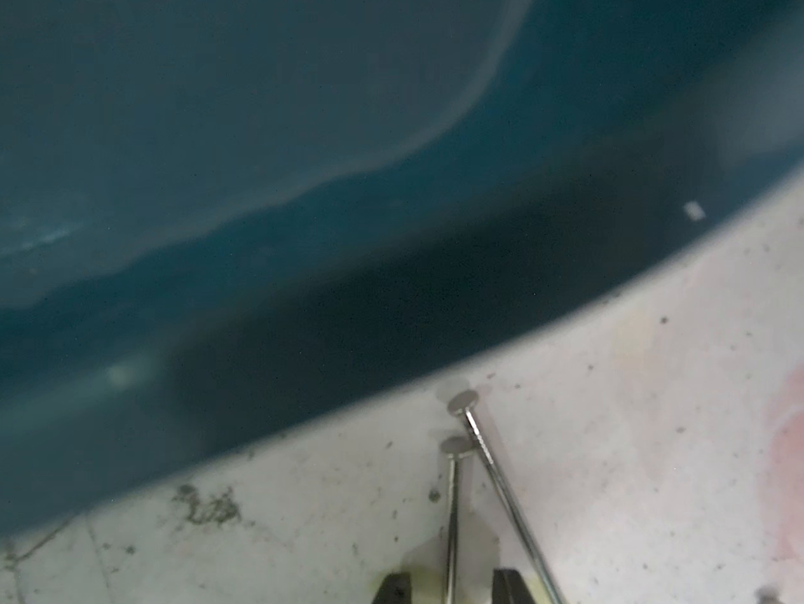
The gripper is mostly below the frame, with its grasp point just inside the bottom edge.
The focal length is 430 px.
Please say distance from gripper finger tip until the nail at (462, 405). about 0.04 metres
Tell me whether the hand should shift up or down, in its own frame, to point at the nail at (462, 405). up
